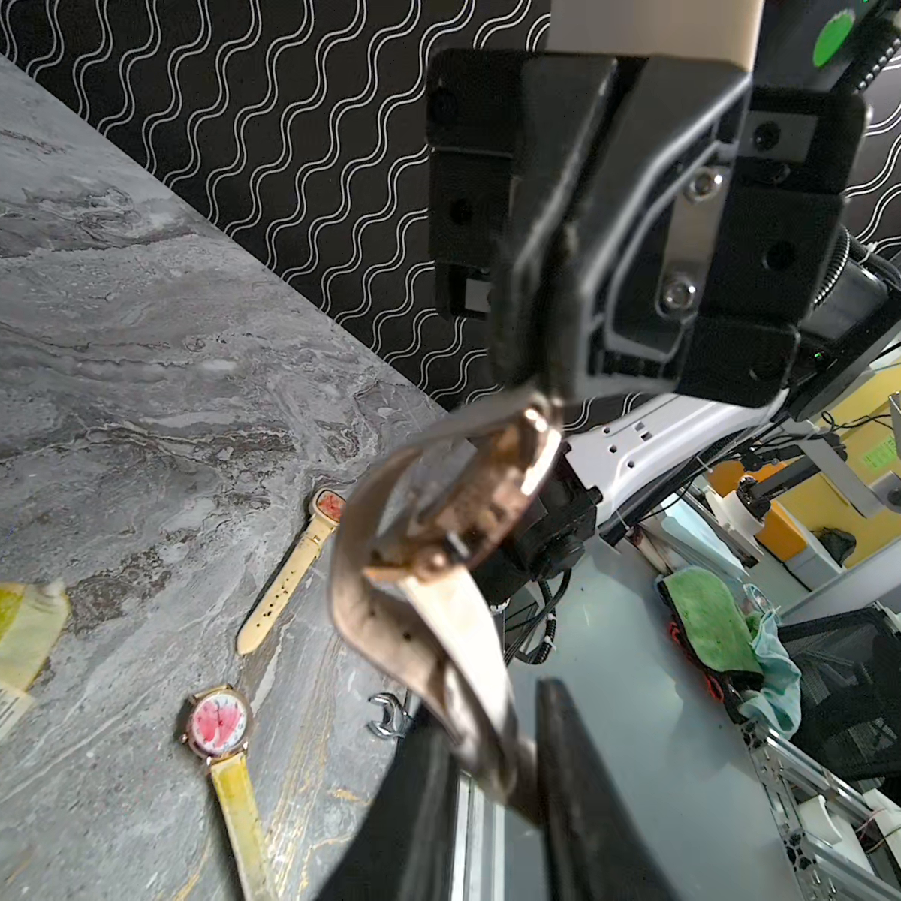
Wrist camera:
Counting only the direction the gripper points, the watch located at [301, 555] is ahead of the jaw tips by 227 mm.
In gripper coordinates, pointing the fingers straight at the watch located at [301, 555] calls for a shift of 148 mm to the left and 157 mm down.
